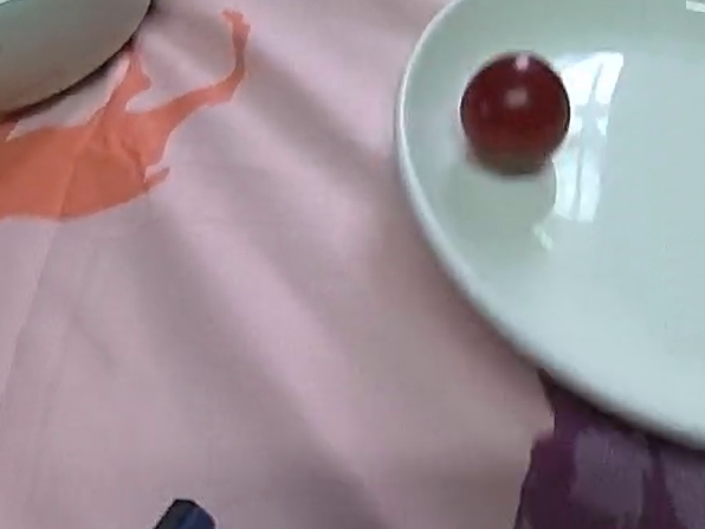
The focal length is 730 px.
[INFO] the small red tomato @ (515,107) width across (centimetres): 3.7
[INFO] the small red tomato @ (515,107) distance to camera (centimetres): 23.6
